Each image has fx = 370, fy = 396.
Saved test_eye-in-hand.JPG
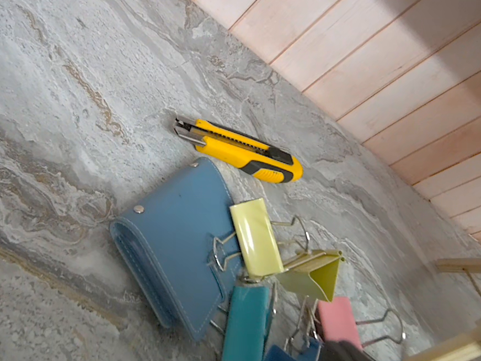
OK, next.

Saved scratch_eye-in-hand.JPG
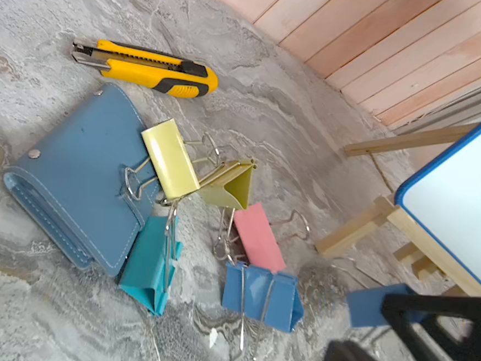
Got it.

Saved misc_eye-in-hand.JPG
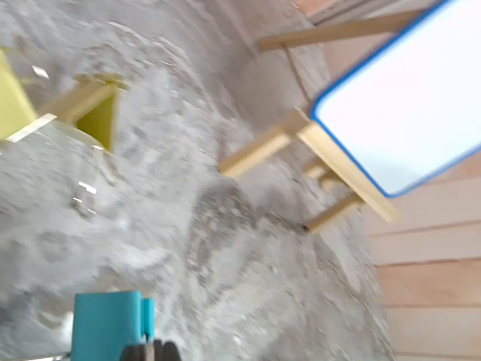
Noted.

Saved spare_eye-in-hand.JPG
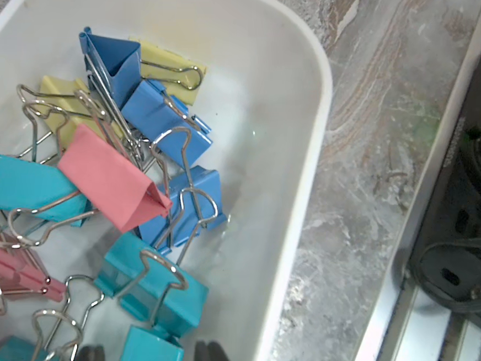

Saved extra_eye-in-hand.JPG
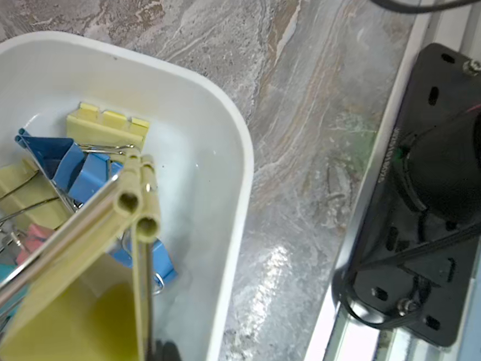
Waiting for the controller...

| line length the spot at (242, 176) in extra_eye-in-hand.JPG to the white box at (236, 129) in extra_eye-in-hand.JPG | 1.0 in. |
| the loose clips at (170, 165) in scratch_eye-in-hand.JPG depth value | 9.8 in. |
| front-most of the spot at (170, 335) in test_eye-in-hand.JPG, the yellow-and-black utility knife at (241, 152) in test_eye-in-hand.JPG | The spot at (170, 335) in test_eye-in-hand.JPG. |
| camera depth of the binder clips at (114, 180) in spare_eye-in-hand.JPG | 6.3 in. |
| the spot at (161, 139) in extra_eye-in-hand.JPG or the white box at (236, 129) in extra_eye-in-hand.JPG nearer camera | The white box at (236, 129) in extra_eye-in-hand.JPG. |
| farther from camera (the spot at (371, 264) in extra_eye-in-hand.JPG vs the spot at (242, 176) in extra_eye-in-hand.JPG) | The spot at (371, 264) in extra_eye-in-hand.JPG. |
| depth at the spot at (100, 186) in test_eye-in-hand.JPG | 8.9 in. |
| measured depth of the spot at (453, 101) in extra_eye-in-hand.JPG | 12.7 in. |
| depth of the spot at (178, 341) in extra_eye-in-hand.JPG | 8.7 in. |
